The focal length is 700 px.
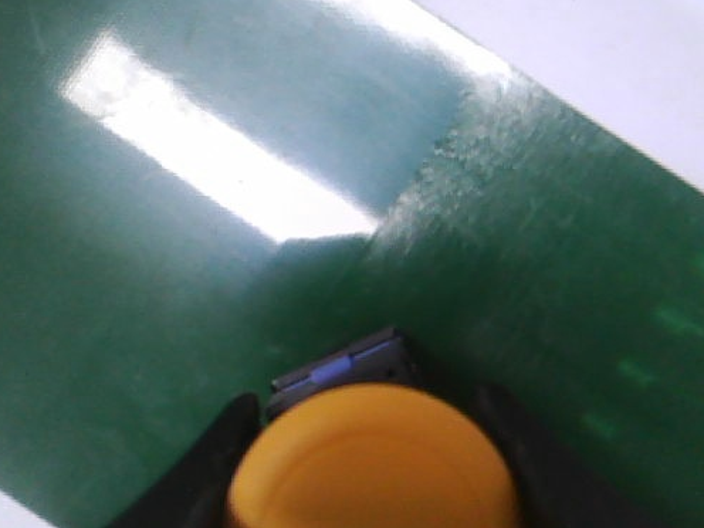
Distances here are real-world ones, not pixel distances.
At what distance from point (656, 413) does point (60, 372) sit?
13.6 centimetres

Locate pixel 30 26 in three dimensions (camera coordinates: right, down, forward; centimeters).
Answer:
(-7.3, -5.4, 16.1)

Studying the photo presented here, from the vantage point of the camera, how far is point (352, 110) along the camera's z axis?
0.160 meters

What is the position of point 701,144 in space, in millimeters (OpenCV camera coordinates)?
(117, -40, 234)

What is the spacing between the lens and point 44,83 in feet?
0.527

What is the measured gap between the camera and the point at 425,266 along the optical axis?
16.0cm

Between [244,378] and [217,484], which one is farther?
[244,378]

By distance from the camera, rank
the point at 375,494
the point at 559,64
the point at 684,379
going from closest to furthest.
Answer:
1. the point at 375,494
2. the point at 684,379
3. the point at 559,64

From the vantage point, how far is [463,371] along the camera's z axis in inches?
6.29

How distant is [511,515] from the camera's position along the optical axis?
3.26 inches

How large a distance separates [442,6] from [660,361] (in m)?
0.138

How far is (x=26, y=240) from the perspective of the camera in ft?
0.527

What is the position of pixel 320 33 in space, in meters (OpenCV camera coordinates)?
(-0.007, -0.053, 0.160)

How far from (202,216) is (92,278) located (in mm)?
28

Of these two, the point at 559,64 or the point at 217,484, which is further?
the point at 559,64

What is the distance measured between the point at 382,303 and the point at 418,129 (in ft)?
0.133

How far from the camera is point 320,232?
16.0 cm

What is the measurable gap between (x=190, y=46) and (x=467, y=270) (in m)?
0.081

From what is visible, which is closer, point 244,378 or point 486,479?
point 486,479

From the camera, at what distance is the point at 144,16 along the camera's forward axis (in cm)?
16.0

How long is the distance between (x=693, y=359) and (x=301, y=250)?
9.2 centimetres

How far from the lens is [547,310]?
0.159 meters

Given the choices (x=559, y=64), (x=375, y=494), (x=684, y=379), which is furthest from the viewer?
(x=559, y=64)
